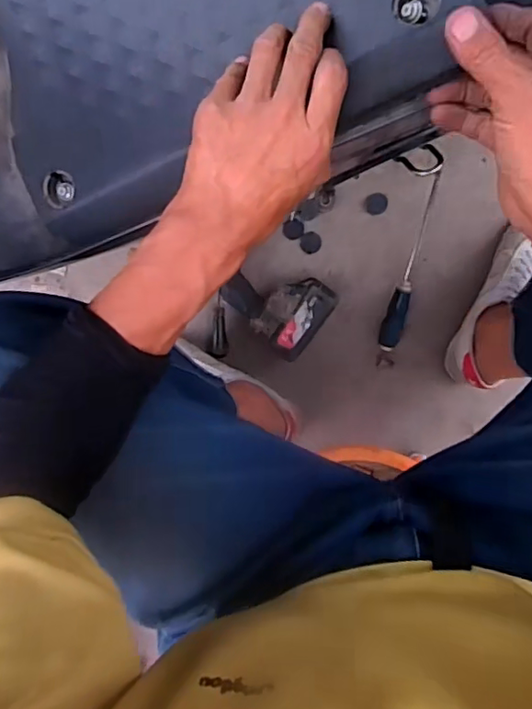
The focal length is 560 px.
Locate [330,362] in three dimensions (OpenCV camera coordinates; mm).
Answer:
(94, 11, 821)

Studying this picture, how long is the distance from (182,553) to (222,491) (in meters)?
0.06

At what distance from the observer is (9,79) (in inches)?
18.22

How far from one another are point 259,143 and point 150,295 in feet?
0.39

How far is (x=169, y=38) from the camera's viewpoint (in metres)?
0.42

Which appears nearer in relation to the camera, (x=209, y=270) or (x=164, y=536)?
(x=209, y=270)

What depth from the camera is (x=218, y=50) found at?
0.42 m

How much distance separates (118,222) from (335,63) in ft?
0.78

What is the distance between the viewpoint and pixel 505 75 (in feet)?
1.04

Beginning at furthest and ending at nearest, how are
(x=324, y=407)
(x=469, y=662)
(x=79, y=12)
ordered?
1. (x=324, y=407)
2. (x=79, y=12)
3. (x=469, y=662)

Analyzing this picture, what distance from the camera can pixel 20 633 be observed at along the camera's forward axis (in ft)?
0.96

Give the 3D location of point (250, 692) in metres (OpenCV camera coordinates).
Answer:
(-0.008, 0.182, 0.308)

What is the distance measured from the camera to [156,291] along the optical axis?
14.57 inches

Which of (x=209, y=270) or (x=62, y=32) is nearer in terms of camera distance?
(x=209, y=270)

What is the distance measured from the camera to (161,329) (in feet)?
1.24

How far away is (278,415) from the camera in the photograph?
2.484 feet

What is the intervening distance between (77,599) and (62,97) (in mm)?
379

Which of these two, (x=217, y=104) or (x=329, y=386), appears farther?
(x=329, y=386)

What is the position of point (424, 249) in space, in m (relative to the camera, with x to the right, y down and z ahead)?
(0.219, -0.146, 0.776)

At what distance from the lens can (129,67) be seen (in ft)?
1.43

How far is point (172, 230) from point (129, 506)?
0.731 ft

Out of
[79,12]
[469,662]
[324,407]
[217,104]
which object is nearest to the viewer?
[469,662]

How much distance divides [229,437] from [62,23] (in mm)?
360
